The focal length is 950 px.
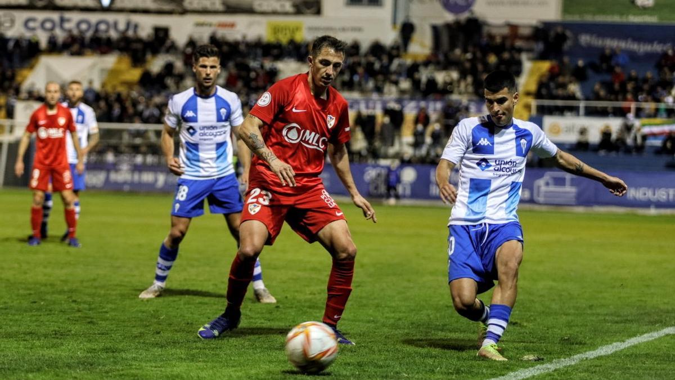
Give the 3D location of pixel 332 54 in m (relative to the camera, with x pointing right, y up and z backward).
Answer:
(-0.04, 1.06, -7.48)

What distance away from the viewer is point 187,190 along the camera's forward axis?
34.0 feet

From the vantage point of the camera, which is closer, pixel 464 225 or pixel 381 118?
pixel 464 225

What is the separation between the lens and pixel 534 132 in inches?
301

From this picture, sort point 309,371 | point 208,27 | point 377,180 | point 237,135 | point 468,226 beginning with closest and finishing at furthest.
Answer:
point 309,371 → point 468,226 → point 237,135 → point 377,180 → point 208,27

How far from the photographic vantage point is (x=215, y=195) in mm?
10398

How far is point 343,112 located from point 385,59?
121 feet

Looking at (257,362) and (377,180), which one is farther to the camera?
(377,180)

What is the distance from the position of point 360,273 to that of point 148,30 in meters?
40.3

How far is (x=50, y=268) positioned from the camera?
42.9 ft

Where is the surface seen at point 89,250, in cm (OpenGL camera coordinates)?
(-411, -101, -1579)

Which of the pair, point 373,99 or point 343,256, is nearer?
point 343,256

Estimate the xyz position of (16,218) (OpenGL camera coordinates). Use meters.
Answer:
(-7.66, -0.67, -22.77)

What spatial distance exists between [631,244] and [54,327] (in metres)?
14.3

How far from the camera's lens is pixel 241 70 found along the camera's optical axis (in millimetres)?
45094

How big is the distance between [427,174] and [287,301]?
24367 millimetres

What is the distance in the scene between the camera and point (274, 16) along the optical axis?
50.6 meters

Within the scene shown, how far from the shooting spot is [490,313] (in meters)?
7.25

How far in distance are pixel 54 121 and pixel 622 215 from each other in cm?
2085

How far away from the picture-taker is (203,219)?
25125mm

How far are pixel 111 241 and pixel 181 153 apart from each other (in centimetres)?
780

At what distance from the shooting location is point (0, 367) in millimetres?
6262

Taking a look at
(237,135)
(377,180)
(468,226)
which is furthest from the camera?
(377,180)
